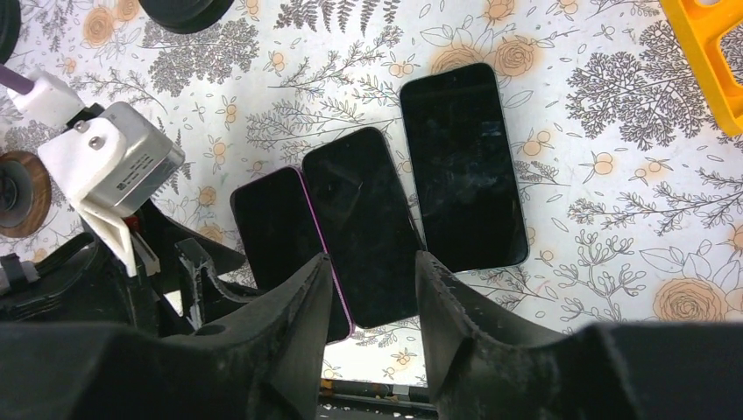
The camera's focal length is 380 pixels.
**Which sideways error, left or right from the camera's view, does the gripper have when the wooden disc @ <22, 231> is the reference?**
right

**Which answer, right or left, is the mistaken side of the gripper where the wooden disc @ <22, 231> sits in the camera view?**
right

